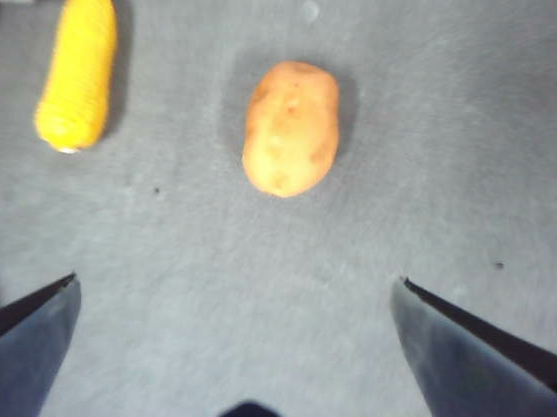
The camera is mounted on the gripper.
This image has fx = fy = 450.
From the camera's view, to sweep the yellow corn cob located at x=76, y=68 away from the gripper, do you sweep to the right?
=> no
Which edge should a side-to-side scan start from, left or right, if the yellow corn cob located at x=76, y=68 is meant to come after the brown-orange potato located at x=291, y=127?
=> right
